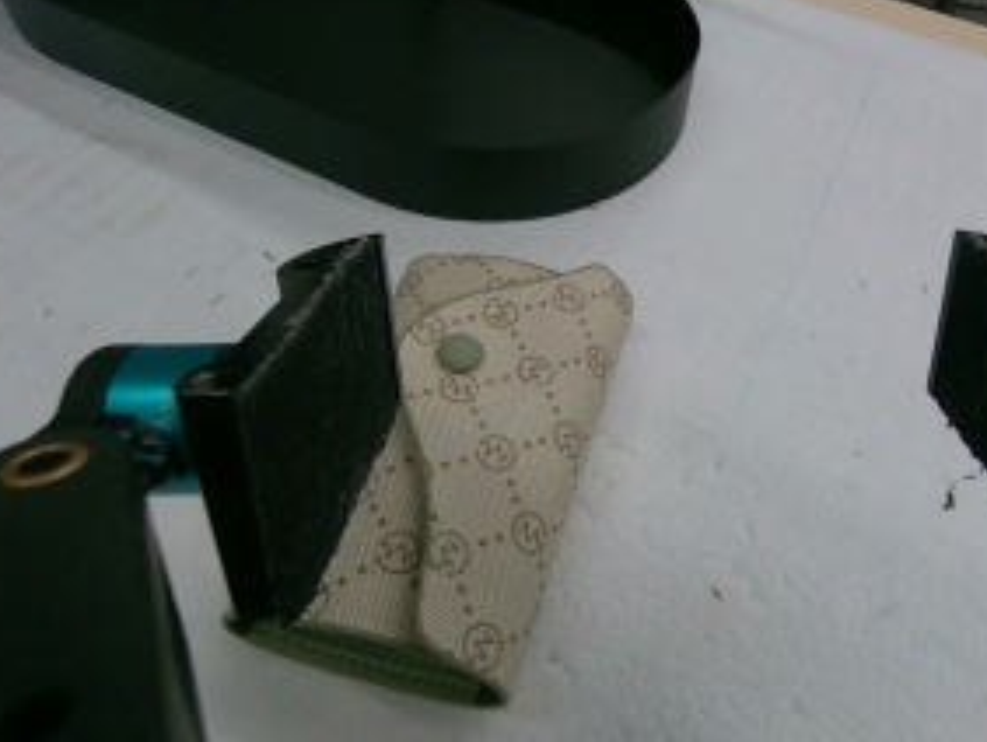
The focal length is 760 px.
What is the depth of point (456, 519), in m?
0.149
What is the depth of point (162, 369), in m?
0.082
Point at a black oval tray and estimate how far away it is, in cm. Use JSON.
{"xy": [449, 54], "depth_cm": 31.1}
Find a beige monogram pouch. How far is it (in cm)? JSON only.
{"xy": [418, 621], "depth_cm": 13.7}
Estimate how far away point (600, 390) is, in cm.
18.8
